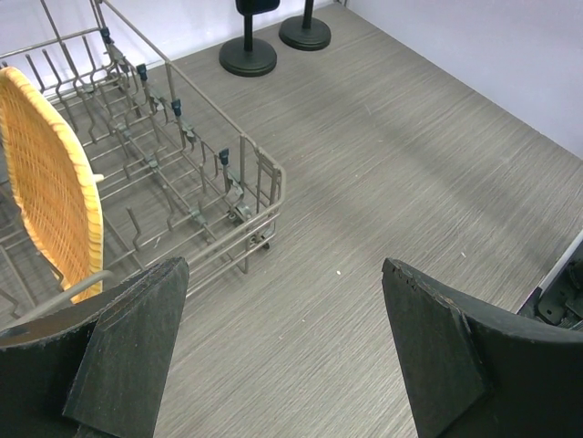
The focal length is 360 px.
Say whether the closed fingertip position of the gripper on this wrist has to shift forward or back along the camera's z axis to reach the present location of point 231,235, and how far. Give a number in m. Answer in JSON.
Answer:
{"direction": "forward", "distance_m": 0.152}

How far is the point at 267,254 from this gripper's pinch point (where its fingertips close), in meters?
0.324

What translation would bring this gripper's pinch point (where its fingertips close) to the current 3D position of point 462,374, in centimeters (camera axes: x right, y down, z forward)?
(4.3, 1.7, -6.7)

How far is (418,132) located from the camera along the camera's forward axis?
634mm

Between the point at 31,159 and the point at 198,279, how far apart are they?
21.7cm

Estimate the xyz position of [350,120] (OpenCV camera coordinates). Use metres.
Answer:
(0.102, -0.176, 0.631)

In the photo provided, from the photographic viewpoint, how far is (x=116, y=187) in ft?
1.637

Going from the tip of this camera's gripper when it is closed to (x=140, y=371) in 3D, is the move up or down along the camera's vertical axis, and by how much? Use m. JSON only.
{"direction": "down", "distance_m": 0.025}

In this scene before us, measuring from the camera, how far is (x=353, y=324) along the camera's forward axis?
43.0cm

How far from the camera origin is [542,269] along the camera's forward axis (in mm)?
502

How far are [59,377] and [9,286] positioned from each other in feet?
1.469

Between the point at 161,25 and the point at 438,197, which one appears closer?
the point at 438,197

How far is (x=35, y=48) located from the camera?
52.7 cm

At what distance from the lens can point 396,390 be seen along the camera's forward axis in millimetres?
394

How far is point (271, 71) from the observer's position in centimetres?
68.5

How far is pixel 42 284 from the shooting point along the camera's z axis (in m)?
0.416

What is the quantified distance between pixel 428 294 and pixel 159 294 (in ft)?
0.270

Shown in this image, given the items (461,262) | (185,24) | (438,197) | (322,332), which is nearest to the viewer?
(322,332)

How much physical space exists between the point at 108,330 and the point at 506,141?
73.2 centimetres

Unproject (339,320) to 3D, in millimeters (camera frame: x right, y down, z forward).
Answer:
(57, 120, 431)

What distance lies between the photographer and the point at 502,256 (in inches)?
19.95

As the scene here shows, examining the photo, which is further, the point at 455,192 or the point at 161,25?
the point at 161,25

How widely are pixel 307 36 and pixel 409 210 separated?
444 mm

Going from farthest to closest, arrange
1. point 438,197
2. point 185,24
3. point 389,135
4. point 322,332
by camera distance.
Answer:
point 185,24 → point 389,135 → point 438,197 → point 322,332

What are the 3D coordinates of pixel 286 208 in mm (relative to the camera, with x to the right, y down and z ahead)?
(-8, -18, 514)

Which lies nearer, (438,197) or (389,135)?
(438,197)

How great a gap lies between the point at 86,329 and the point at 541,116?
82.7 cm
